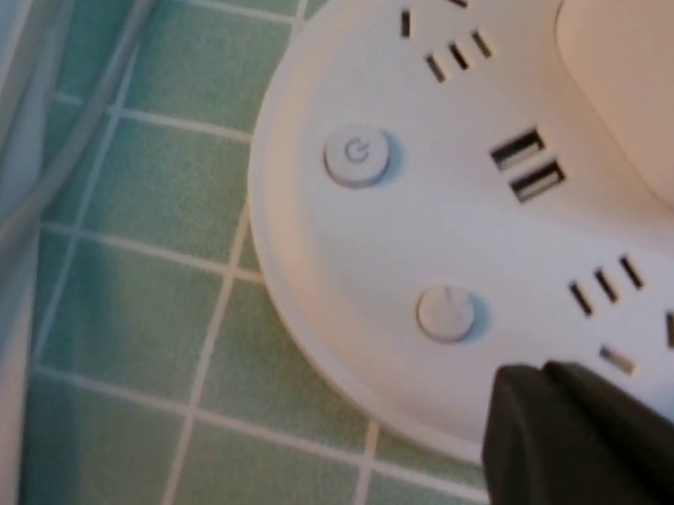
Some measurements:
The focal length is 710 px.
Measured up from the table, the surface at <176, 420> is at 0.0 inches.
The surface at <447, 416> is 1.1 inches above the table.
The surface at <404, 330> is 1.2 inches above the table.
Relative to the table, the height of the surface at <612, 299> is 1.2 inches.
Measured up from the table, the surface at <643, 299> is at 1.2 inches.
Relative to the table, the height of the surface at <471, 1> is 1.2 inches.
